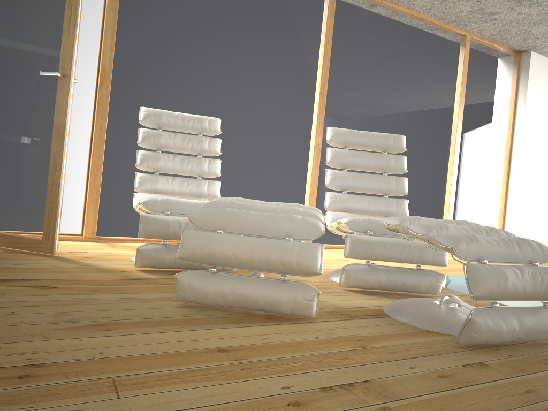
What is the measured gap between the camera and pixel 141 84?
3507 mm

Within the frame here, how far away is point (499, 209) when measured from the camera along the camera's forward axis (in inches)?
226

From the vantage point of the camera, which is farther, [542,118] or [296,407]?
[542,118]

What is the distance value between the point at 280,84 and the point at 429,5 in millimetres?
1815

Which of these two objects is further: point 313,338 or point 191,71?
point 191,71

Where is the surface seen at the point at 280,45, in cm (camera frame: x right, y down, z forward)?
(6, -126, 408)

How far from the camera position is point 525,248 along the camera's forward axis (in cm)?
189

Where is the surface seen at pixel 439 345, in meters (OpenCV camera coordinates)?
(0.58, 0.55, 1.68)

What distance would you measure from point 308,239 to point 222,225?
1.17 feet

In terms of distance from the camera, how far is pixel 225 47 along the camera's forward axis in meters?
3.83

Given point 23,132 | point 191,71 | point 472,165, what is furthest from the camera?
point 472,165

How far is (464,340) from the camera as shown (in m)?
1.66

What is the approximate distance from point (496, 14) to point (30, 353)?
4.98 metres

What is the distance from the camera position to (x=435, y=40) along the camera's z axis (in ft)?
16.5

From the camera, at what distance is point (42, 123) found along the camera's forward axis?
2680 mm

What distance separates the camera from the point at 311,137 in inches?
169

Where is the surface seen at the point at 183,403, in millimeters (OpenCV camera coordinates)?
(-200, 469, 1047)

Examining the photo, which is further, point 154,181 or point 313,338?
point 154,181

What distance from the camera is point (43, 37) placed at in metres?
2.69

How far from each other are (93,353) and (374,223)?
1.67m

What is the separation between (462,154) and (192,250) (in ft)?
14.2

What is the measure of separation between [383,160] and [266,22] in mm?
1662

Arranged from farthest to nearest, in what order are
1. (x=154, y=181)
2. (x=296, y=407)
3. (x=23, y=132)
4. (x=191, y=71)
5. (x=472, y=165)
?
(x=472, y=165) > (x=191, y=71) > (x=154, y=181) > (x=23, y=132) > (x=296, y=407)
